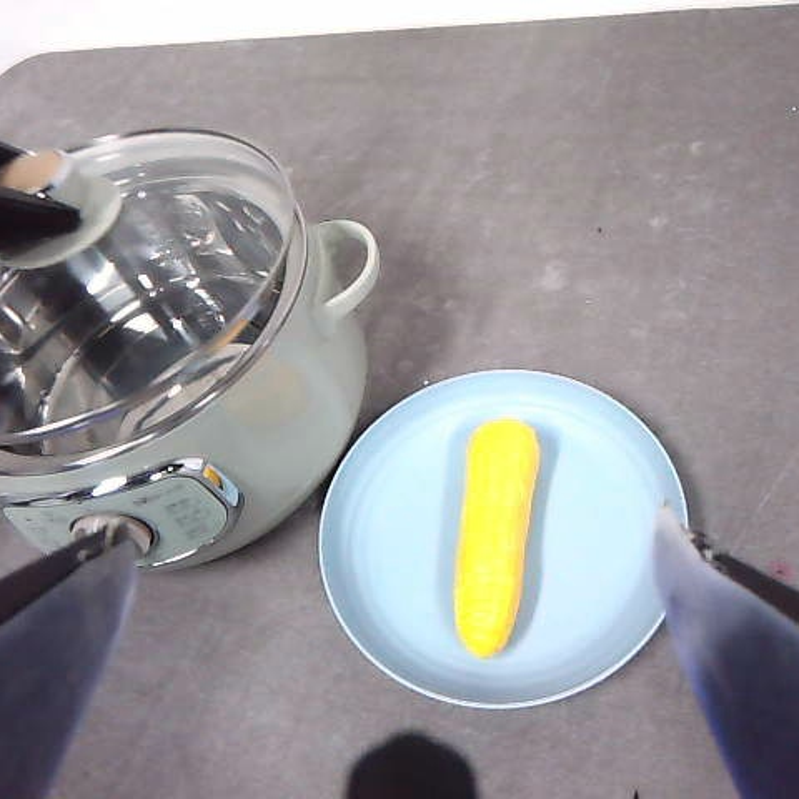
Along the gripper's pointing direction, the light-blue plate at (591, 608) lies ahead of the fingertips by 21 centimetres.
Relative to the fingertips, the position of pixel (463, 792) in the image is lower.
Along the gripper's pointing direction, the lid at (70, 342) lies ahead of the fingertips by 36 centimetres.
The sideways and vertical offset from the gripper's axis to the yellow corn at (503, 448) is 6 centimetres right and 11 centimetres down.
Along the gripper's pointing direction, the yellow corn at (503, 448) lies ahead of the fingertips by 26 centimetres.
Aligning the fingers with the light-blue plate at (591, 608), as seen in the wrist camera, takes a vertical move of 17 centimetres down.
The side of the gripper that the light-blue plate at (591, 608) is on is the right.
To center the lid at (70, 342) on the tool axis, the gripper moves 21 centimetres left and 7 centimetres down.
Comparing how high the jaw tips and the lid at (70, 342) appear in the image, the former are lower.
